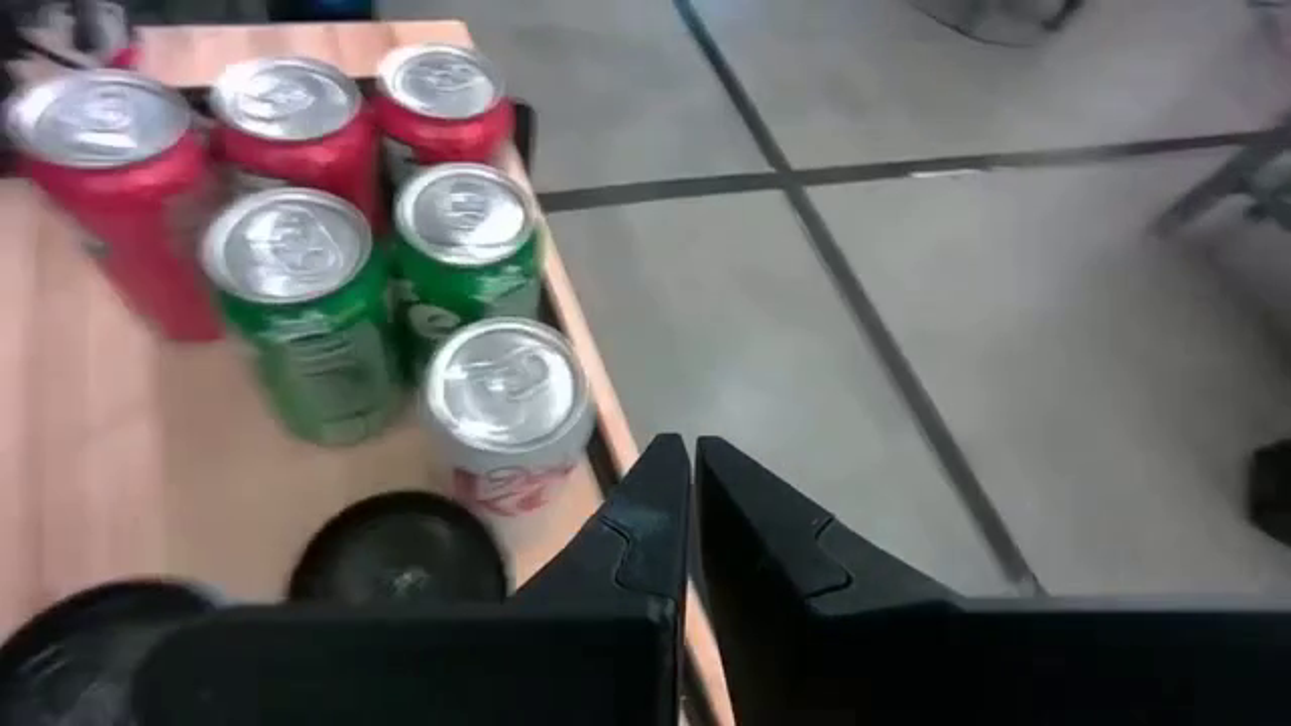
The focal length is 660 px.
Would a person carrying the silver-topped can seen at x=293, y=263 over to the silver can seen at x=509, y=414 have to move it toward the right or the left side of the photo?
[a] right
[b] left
a
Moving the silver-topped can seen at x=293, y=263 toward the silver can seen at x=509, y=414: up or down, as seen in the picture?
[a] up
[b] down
b
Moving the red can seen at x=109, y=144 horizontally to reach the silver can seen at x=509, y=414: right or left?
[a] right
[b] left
a
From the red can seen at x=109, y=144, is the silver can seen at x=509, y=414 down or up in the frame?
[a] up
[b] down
b
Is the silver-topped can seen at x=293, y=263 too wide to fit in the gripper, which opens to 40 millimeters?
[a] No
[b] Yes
b
